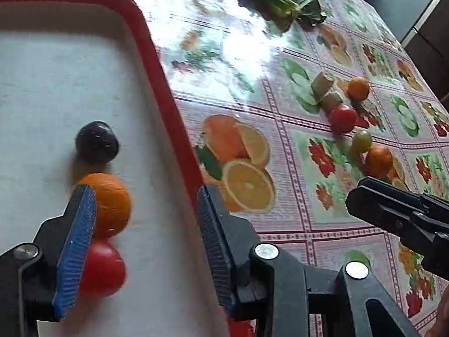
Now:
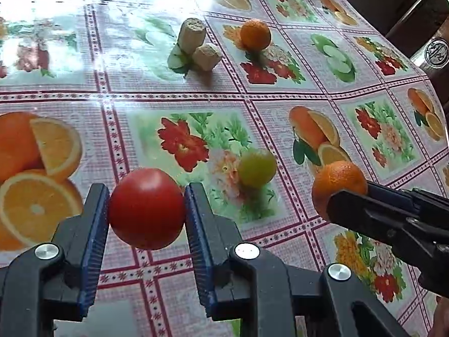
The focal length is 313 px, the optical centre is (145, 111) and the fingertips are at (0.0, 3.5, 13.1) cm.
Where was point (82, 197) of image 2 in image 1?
[273, 181]
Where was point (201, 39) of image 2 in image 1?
[329, 86]
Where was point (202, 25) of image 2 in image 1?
[332, 76]
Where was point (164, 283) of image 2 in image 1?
[317, 245]
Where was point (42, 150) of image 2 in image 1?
[246, 146]
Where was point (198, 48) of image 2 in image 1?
[328, 93]
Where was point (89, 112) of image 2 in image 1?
[269, 125]
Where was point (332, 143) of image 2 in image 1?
[400, 178]
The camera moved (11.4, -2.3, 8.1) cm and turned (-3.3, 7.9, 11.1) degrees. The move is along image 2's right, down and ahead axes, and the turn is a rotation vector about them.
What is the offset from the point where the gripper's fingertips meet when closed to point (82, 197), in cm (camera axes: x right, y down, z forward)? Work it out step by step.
Same point in image 1: (273, 181)
Lens distortion: too large to triangulate
Estimated depth ≈ 16.9 cm
Right of the camera ≈ -3.5 cm
Down from the camera ≈ 4.8 cm
From the fingertips = (right, down, depth) - fingertips = (-3.5, 4.8, 16.9) - (0.0, 3.5, 13.1) = (-3.5, 1.3, 3.8) cm
Is that point where the fingertips would close? no
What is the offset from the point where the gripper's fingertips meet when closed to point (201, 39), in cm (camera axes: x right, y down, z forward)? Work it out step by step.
Same point in image 1: (329, 86)
Lens distortion: too large to triangulate
Estimated depth ≈ 27.1 cm
Right of the camera ≈ 5.0 cm
Down from the camera ≈ -6.4 cm
From the fingertips = (right, down, depth) - fingertips = (5.0, -6.4, 27.1) - (0.0, 3.5, 13.1) = (5.0, -9.9, 14.0) cm
Is that point where the fingertips would close? no
